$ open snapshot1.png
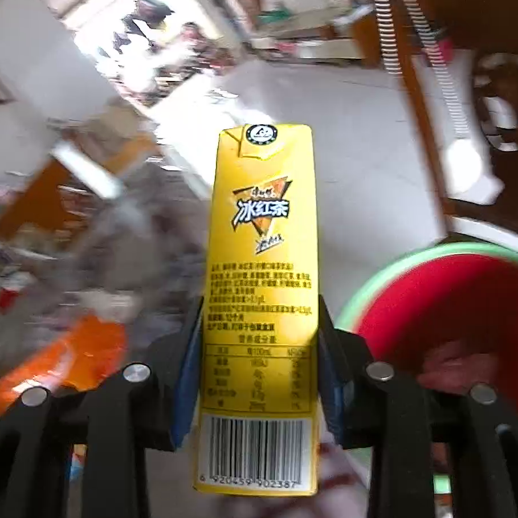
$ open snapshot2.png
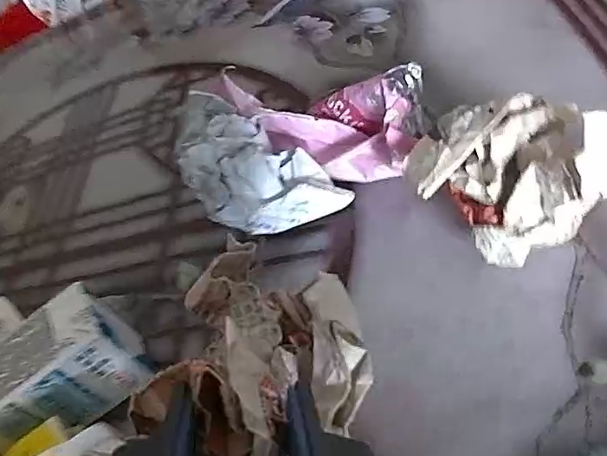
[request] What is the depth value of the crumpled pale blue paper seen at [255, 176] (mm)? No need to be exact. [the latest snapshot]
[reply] 253 mm, roughly.
